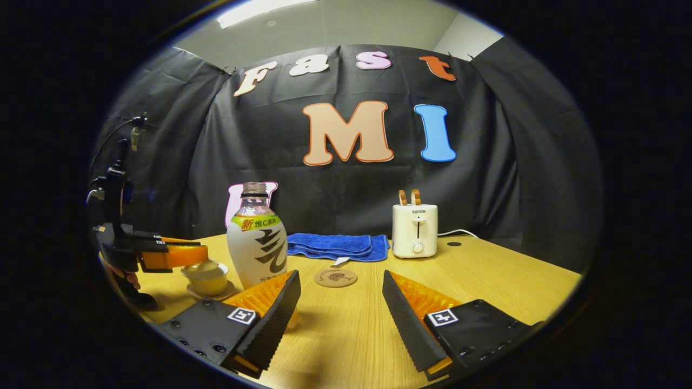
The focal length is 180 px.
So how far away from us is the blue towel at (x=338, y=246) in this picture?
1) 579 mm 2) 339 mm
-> 1
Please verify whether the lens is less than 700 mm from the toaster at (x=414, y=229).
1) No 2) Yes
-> 2
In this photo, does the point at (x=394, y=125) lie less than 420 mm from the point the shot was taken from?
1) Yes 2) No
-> 2
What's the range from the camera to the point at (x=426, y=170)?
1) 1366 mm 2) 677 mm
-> 2
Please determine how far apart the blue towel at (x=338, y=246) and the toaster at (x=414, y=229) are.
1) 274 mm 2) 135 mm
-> 1
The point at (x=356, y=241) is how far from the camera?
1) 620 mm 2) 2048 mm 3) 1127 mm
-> 1
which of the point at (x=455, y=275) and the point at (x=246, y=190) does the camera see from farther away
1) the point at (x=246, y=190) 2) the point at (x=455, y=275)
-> 2
